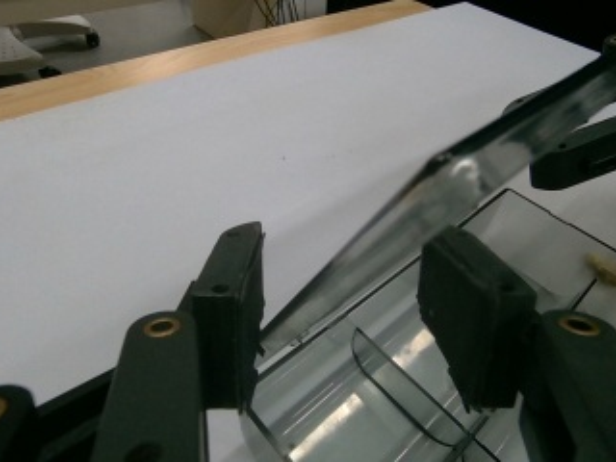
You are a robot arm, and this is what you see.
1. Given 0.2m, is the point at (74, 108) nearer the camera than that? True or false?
false
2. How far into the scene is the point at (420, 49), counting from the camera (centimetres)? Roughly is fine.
I'd estimate 47cm.
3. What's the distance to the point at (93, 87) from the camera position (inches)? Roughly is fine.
It's about 15in away.
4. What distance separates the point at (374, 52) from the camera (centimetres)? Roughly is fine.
45cm or so.
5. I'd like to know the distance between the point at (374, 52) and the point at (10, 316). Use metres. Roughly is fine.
Close to 0.41m.
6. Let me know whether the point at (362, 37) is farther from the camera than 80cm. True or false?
false
